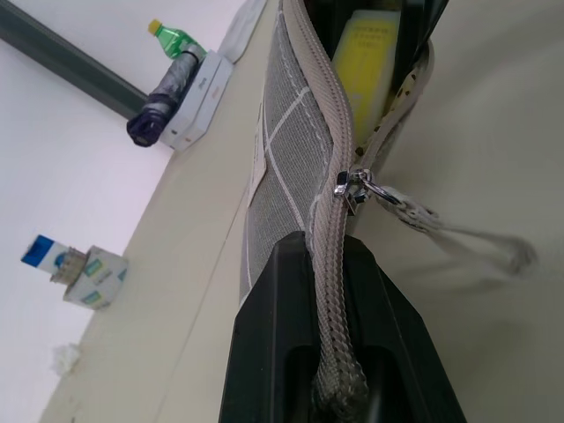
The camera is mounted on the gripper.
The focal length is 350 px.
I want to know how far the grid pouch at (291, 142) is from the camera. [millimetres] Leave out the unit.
112

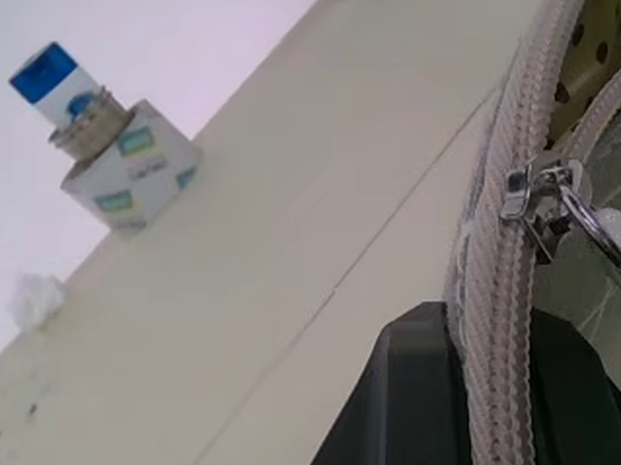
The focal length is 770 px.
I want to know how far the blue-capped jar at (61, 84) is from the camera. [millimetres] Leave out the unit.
544

